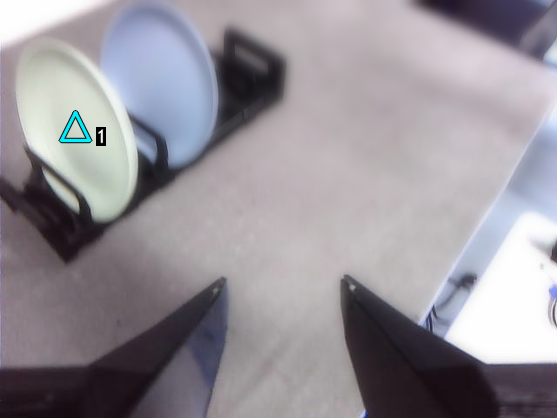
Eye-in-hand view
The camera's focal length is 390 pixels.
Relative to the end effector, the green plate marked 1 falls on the left.
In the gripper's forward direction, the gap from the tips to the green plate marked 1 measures 352 millimetres.
